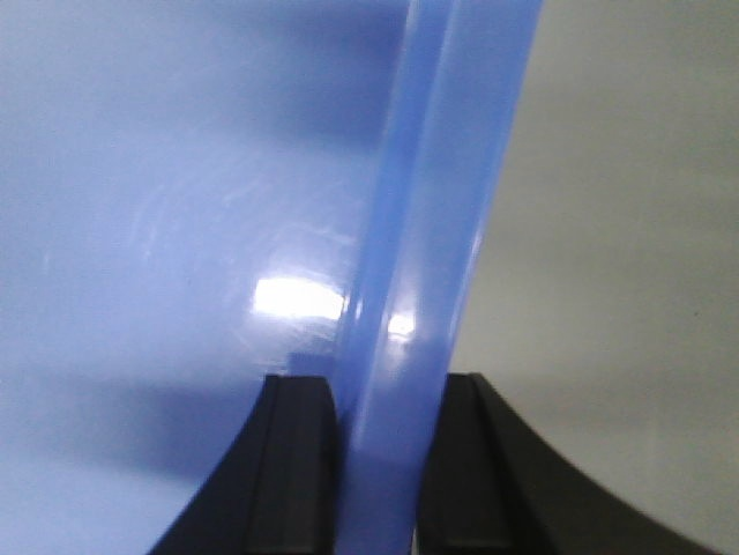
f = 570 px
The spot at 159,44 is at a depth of 148 mm.
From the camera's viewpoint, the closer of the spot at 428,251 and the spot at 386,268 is the spot at 428,251.
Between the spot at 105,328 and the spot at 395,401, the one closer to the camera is the spot at 395,401.
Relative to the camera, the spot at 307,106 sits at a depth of 151 mm.
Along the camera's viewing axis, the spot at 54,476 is 150 mm out.
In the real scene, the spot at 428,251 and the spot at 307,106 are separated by 77 mm, point to point.
